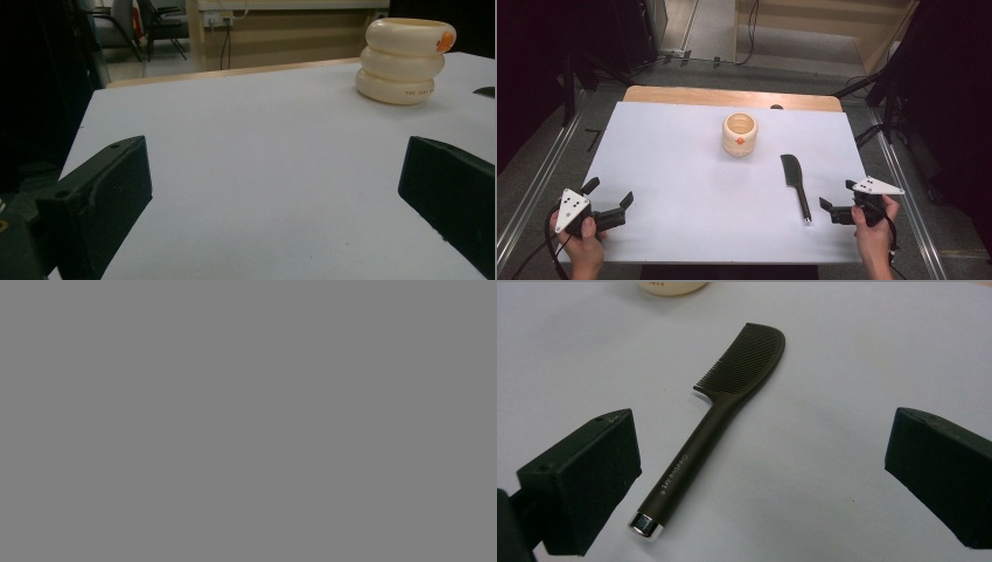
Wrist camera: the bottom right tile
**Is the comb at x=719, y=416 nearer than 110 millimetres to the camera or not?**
No.

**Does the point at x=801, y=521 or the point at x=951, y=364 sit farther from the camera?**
The point at x=951, y=364.

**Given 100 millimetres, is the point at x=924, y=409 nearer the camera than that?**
No.

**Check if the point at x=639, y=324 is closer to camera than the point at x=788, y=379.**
No.

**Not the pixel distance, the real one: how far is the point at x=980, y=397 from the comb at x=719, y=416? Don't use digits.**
Two hundred ten millimetres.

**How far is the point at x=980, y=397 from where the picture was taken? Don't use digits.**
Two hundred three millimetres.

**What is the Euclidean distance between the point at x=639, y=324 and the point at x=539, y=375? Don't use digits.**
One hundred seven millimetres.

